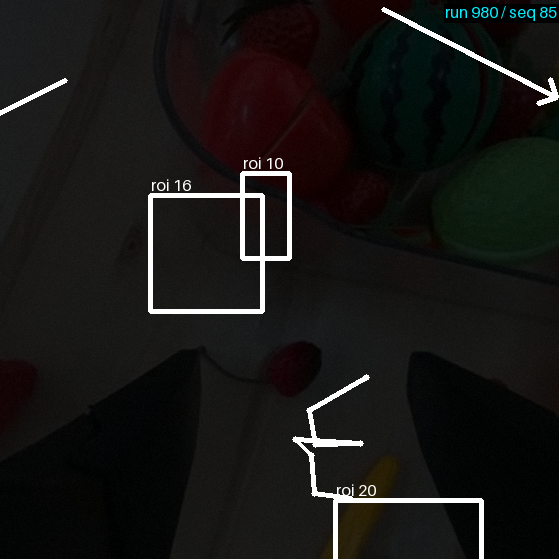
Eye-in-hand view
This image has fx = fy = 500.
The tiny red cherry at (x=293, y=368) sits 9 centimeters from the gripper's fingertips.
